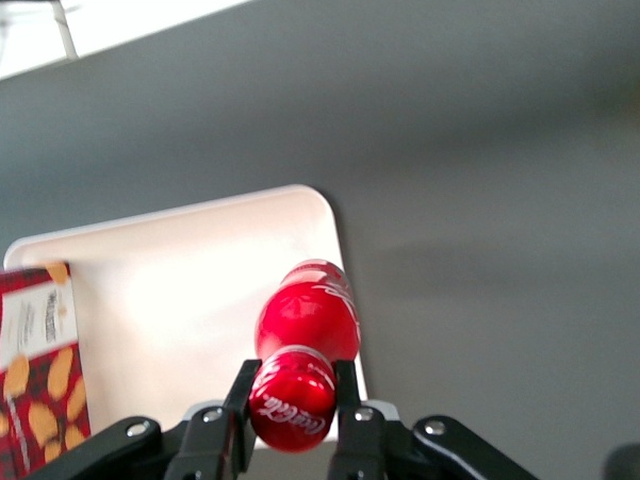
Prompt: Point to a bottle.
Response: (306, 327)

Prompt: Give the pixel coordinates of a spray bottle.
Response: I don't see the spray bottle anywhere in the frame.

